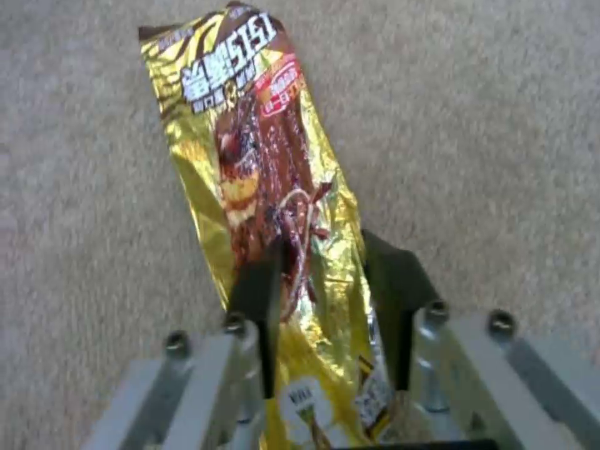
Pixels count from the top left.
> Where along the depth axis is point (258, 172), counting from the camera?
approximately 123 mm
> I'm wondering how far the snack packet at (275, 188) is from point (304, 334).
approximately 43 mm
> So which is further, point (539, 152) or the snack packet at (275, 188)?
point (539, 152)
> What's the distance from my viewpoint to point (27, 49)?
approximately 191 mm
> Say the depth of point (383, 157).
approximately 152 mm
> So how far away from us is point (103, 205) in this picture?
approximately 152 mm
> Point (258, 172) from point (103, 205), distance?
approximately 86 mm
